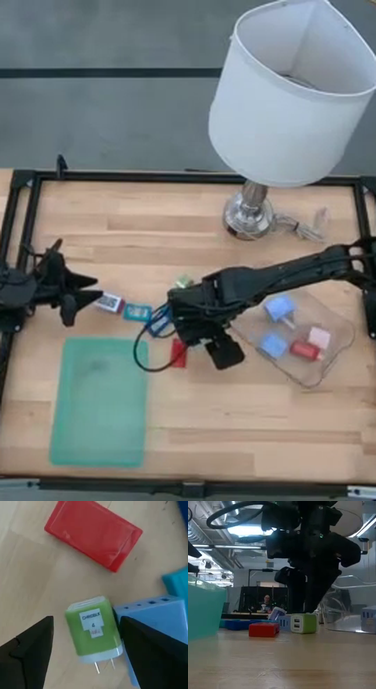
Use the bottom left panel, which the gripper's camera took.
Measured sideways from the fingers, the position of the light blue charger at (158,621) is 2 in to the right.
